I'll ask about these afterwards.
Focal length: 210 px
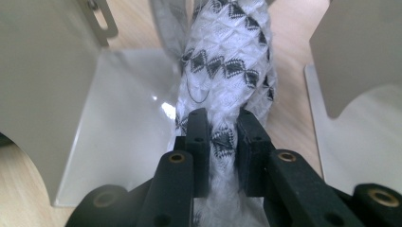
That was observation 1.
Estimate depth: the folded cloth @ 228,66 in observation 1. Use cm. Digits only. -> 9.6
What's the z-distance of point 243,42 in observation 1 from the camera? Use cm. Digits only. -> 9.7
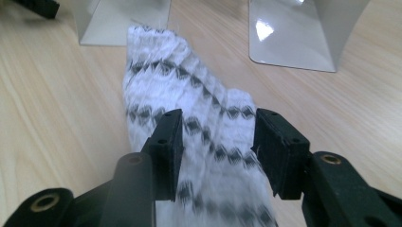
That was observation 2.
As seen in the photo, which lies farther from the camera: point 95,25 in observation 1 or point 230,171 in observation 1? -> point 95,25 in observation 1
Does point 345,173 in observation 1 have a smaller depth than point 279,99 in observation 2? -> yep
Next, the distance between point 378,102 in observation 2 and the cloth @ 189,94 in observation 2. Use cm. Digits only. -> 16.9
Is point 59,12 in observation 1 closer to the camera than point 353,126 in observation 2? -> yep
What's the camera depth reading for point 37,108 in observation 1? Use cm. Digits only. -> 12.1
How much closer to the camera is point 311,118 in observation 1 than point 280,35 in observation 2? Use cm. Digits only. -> 6.7
